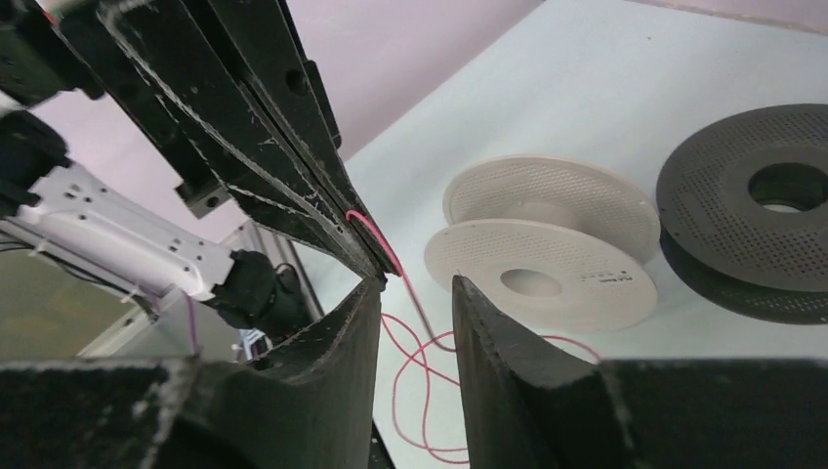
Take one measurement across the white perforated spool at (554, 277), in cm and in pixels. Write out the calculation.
Real span ≈ 19.0 cm
Opposite edges: (425, 258), (656, 293)
Span in pixels = √((656 − 425)² + (293 − 258)²) = 234 px
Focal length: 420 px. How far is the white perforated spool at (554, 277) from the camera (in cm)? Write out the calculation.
Depth = focal length × real span ÷ span in pixels = 420 × 19.0 ÷ 234 = 34.1 cm
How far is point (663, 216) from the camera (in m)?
0.39
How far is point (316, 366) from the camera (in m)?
0.07
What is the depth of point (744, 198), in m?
0.37
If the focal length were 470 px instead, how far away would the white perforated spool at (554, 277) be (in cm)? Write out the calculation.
Depth = focal length × real span ÷ span in pixels = 470 × 19.0 ÷ 234 = 38.2 cm
